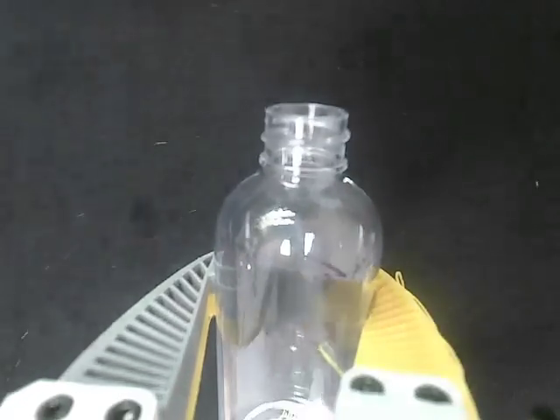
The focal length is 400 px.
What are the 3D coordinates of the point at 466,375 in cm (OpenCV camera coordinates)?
(10.9, 9.4, 21.9)

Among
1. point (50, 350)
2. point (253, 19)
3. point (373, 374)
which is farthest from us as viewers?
point (50, 350)

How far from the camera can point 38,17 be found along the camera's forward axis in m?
0.130

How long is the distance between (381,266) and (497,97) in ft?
0.272

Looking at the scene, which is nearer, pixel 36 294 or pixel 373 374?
pixel 373 374

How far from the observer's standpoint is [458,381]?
79 mm

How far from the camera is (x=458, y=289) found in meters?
0.190

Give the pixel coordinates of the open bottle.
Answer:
[297,200]

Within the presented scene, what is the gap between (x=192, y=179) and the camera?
15.9cm

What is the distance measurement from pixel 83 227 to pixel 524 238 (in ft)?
0.630

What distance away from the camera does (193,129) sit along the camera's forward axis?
0.489 feet

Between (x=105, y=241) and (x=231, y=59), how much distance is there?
0.305ft

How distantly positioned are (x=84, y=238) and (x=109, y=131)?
0.050 metres

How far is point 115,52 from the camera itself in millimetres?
136

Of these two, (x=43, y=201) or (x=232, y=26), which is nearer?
(x=232, y=26)

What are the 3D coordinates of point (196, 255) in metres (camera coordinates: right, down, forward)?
(-0.032, 0.023, 0.176)

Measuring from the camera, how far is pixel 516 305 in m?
0.197

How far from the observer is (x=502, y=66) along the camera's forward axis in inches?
5.66
